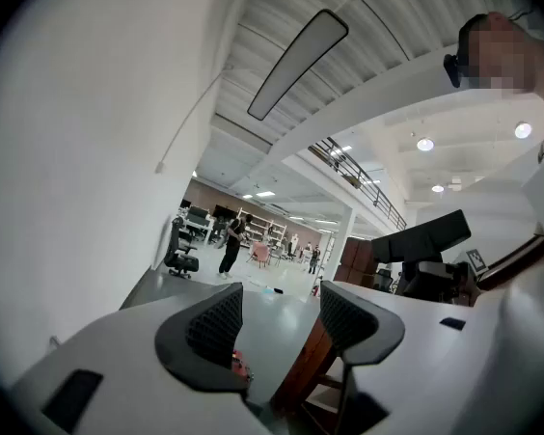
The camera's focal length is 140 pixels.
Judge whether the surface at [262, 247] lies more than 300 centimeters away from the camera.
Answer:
Yep
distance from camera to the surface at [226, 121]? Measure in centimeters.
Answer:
Roughly 208.4 centimeters
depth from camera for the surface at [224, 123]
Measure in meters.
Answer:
Roughly 2.085 meters
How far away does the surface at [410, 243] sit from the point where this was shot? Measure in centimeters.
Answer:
Roughly 25.8 centimeters
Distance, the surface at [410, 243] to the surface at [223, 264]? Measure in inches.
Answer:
Roughly 130.6 inches
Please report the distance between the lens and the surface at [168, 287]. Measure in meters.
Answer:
Roughly 1.543 meters
